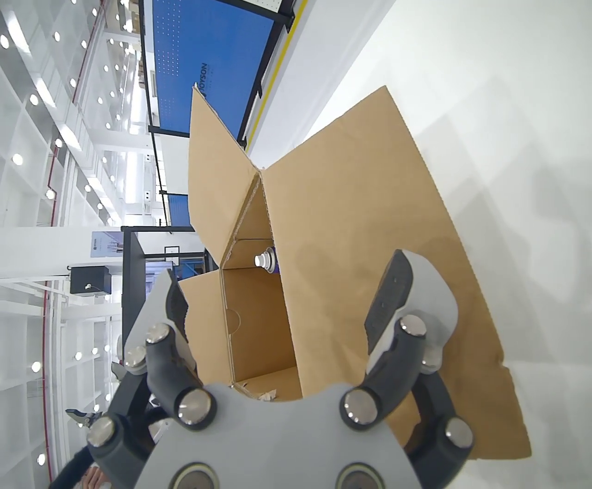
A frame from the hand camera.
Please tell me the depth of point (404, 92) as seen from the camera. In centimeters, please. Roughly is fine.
24 cm
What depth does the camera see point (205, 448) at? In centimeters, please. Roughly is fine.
5 cm
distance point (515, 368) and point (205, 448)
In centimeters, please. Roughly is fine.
24 cm
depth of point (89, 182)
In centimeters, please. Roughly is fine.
444 cm
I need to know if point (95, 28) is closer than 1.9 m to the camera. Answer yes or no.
No
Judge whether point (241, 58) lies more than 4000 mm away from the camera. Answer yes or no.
No
